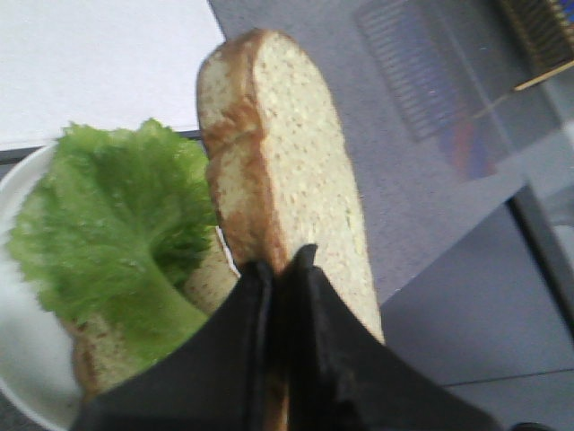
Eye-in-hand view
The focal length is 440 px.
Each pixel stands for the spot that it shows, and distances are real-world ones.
**Question:** Tell me how far it is between pixel (555, 330) and pixel (90, 50). Roughly is fine.
**Answer:** approximately 100 cm

**Question:** Tell me how far it is between pixel (358, 42) and pixel (510, 169). Roughly is fine.
**Answer:** approximately 42 cm

**Question:** Tell me how far it is between pixel (208, 52) and pixel (413, 68). Roughly is fine.
**Answer:** approximately 45 cm

**Question:** hey which is further back, pixel (161, 315) or pixel (555, 330)
**Answer:** pixel (555, 330)

**Question:** Which is the more faraway one, pixel (413, 68) or pixel (208, 52)?
**Answer:** pixel (413, 68)

